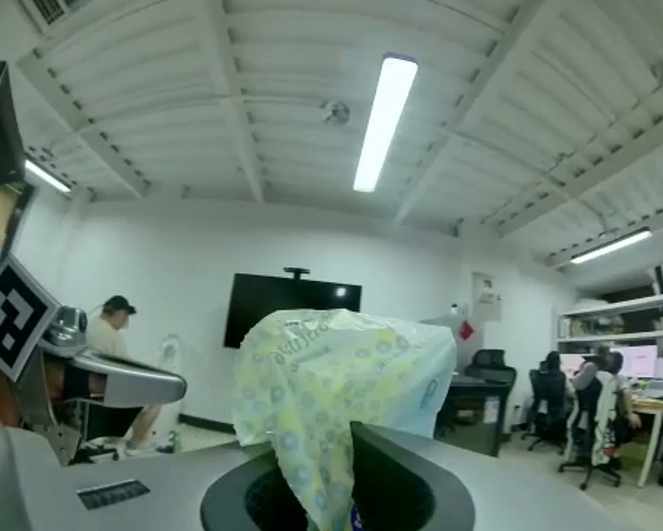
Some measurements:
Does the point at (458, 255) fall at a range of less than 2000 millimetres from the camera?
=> no
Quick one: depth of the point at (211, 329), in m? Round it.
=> Close to 3.34 metres.
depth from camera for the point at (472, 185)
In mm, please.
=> Depth: 3568 millimetres.
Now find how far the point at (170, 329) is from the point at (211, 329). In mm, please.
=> ~786 millimetres
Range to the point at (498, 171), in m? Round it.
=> Close to 3.13 metres.
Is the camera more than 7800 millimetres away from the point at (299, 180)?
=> no
